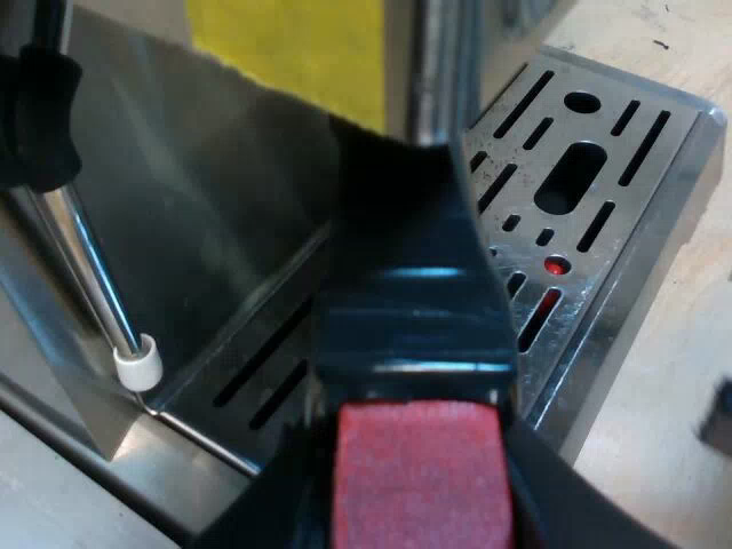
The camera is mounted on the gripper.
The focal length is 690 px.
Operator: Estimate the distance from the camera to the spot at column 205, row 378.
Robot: Somewhere near 25.4 centimeters.
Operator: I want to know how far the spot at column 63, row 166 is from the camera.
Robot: The spot at column 63, row 166 sits about 15.7 centimeters away.
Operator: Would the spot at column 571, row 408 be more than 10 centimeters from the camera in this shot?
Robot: yes
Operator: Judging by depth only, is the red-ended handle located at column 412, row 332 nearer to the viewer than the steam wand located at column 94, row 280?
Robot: yes
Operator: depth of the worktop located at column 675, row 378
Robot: Roughly 32.3 centimeters.
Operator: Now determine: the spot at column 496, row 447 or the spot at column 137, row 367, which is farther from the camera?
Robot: It would be the spot at column 137, row 367.
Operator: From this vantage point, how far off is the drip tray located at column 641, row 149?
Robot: I'd say 35.0 centimeters.
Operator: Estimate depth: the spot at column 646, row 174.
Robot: Roughly 33.2 centimeters.
